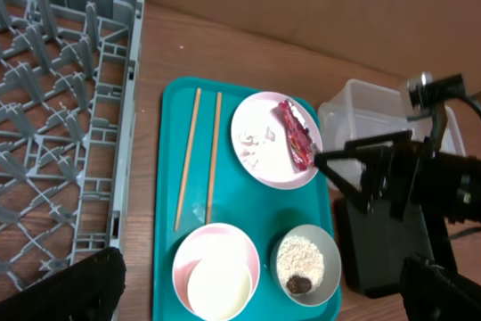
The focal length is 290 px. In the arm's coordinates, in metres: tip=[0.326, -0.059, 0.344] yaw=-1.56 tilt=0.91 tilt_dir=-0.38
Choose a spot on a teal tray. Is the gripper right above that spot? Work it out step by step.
Teal tray: pixel (264, 209)
Spot straight below the gripper: (147, 267)
Offset right in the picture ≈ 0.173 m
Offset up in the picture ≈ 0.093 m
Picture right, in the arm's axes = (cos(yaw), sin(yaw)) = (cos(-1.56), sin(-1.56)) = (0.011, -1.000)
Picture up, in the arm's axes = (-sin(yaw), cos(yaw)) = (1.000, 0.011)
Move = offset right × picture right + offset up × picture up = 0.173 × (0.011, -1.000) + 0.093 × (1.000, 0.011) = (0.095, -0.172) m
New position = tip + move = (0.326, -0.059) + (0.095, -0.172) = (0.421, -0.231) m
Length of the move = √(0.095² + (-0.172)²) = 0.196 m
Lined up (within 0.02 m)? 0.196 ≥ 0.02, so no
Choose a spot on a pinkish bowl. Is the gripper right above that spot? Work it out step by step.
Pinkish bowl: pixel (218, 237)
Spot straight below the gripper: (147, 267)
Offset right in the picture ≈ 0.085 m
Offset up in the picture ≈ 0.040 m
Picture right, in the arm's axes = (cos(yaw), sin(yaw)) = (cos(-1.56), sin(-1.56)) = (0.011, -1.000)
Picture up, in the arm's axes = (-sin(yaw), cos(yaw)) = (1.000, 0.011)
Move = offset right × picture right + offset up × picture up = 0.085 × (0.011, -1.000) + 0.040 × (1.000, 0.011) = (0.041, -0.085) m
New position = tip + move = (0.326, -0.059) + (0.041, -0.085) = (0.367, -0.144) m
Length of the move = √(0.041² + (-0.085)²) = 0.094 m
Lined up (within 0.02 m)? 0.094 ≥ 0.02, so no
